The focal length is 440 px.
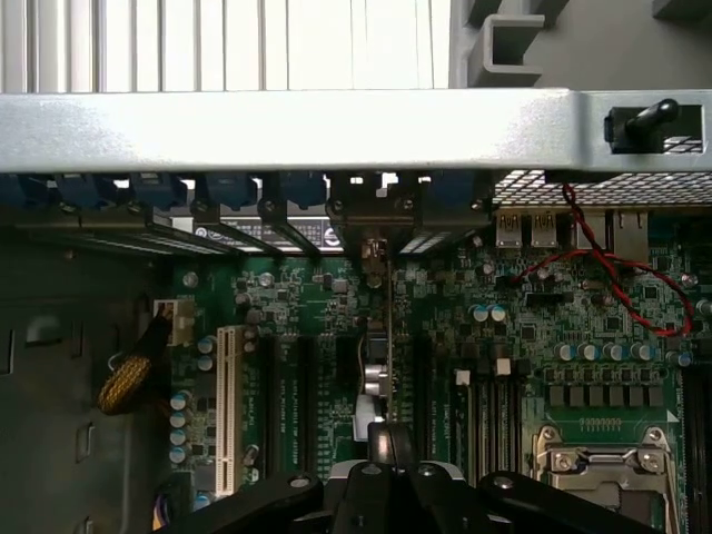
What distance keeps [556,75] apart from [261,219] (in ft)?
0.707

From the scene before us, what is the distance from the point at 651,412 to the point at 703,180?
0.441ft

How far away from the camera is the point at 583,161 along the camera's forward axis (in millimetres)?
88

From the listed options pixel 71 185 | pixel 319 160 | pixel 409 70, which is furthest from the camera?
pixel 409 70

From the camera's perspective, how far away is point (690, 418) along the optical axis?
230mm

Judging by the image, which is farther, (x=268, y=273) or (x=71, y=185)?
(x=268, y=273)

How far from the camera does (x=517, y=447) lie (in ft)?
0.758

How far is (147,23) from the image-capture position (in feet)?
0.887

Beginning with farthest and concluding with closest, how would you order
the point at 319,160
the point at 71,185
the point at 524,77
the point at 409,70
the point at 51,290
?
the point at 409,70 → the point at 524,77 → the point at 51,290 → the point at 71,185 → the point at 319,160

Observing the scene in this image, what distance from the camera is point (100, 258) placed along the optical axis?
187 mm

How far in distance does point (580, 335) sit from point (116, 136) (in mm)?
232

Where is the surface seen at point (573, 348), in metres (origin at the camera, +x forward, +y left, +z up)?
(0.230, -0.115, -0.040)

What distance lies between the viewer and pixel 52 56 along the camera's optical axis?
270 millimetres

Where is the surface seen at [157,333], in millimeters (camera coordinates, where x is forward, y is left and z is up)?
(187, 85, -26)

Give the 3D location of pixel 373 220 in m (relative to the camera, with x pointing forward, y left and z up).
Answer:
(0.131, -0.005, 0.015)

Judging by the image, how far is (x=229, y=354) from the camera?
22.6 cm

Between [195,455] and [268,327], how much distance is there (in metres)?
0.079

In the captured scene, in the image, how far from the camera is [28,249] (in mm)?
147

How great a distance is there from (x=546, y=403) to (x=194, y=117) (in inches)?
8.75

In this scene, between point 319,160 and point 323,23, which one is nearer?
point 319,160

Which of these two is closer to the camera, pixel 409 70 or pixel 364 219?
pixel 364 219

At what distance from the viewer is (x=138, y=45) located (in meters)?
0.269

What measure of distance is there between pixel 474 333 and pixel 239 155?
18.0cm
